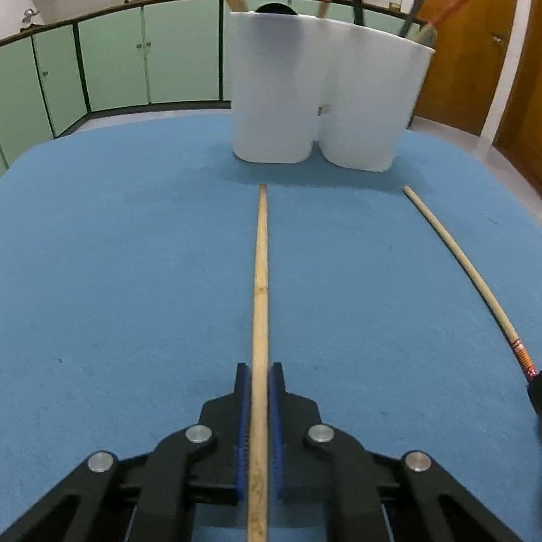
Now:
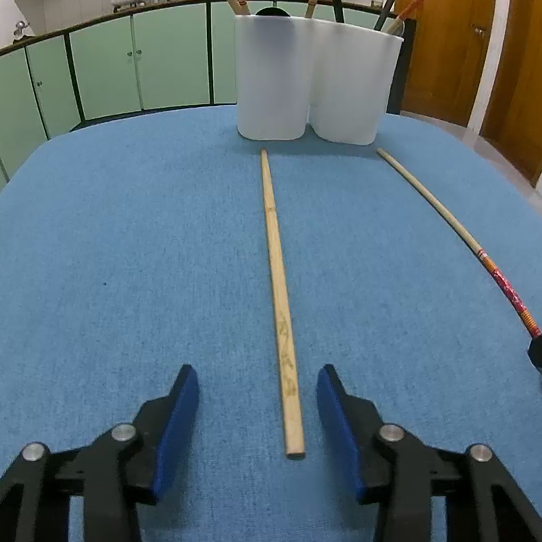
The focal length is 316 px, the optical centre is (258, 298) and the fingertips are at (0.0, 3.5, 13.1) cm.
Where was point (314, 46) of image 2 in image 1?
[326, 51]
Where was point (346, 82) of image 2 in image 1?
[362, 96]
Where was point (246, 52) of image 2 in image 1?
[242, 55]
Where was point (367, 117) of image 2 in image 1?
[385, 136]
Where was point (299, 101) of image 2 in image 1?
[306, 115]
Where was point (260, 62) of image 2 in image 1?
[259, 67]
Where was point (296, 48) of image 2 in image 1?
[303, 52]
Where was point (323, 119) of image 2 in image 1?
[334, 138]
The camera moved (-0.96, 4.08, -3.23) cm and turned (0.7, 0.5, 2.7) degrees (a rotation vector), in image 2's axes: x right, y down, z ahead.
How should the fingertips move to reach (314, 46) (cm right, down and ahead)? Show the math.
Same point in image 1: (326, 51)
Lens distortion: too large to triangulate
Estimated depth ≈ 19.9 cm
Right of the camera ≈ 4.6 cm
Down from the camera ≈ -21.1 cm
Offset = (right, down, depth) - fingertips = (4.6, -21.1, 19.9) - (0.0, 3.5, 13.1) = (4.6, -24.6, 6.8) cm
Is that point where the fingertips would close? no
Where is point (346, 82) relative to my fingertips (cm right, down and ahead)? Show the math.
Same point in image 1: (362, 96)
Lens distortion: too large to triangulate
Estimated depth ≈ 22.7 cm
Right of the camera ≈ 7.9 cm
Down from the camera ≈ -19.4 cm
Offset = (right, down, depth) - fingertips = (7.9, -19.4, 22.7) - (0.0, 3.5, 13.1) = (7.9, -22.9, 9.6) cm
Is that point where the fingertips would close? no
